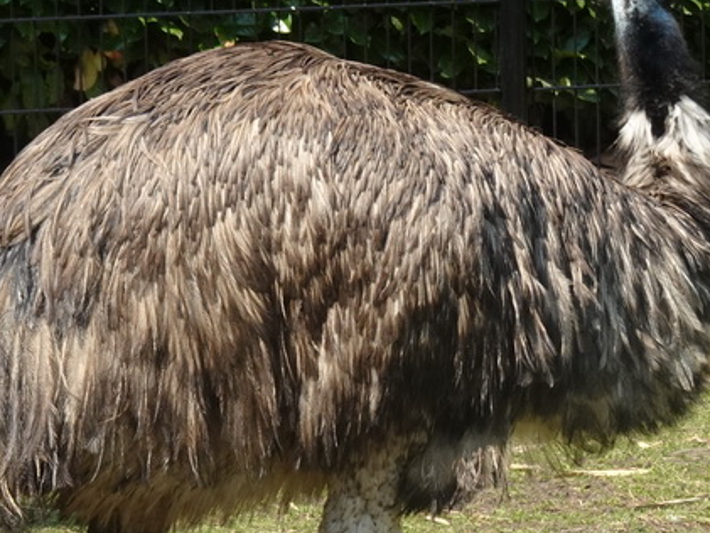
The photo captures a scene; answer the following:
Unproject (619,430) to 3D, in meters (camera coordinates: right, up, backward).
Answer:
(0.49, -0.31, -8.51)

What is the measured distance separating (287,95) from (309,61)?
13.4 inches

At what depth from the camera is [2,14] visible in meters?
22.9

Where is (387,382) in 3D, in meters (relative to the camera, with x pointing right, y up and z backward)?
(0.05, -0.20, -7.78)

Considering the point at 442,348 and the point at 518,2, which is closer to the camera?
the point at 442,348

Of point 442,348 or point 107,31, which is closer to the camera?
point 442,348

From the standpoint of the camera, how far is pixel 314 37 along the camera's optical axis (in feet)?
72.9

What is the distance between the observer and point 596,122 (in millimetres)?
22524

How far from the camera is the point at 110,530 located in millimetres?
8104

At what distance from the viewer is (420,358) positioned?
7.80 metres

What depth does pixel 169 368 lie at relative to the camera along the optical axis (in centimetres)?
757

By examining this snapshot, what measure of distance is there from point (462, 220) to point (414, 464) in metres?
0.46

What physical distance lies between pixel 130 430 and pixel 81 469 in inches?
4.7

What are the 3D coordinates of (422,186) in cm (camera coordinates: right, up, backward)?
(12, 14, -789)

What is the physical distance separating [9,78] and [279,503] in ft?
48.8

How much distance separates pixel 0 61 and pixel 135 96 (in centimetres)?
1510

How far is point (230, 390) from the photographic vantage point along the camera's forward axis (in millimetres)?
7660

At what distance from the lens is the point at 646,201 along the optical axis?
863cm

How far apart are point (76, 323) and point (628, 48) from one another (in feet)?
5.81

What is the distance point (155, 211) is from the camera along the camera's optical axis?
303 inches

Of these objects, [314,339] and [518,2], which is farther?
[518,2]
